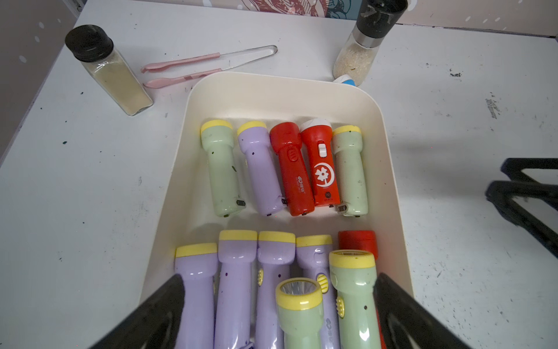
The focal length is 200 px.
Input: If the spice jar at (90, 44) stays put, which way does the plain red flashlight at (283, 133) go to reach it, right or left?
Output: Left.
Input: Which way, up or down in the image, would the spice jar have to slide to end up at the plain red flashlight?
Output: Down.
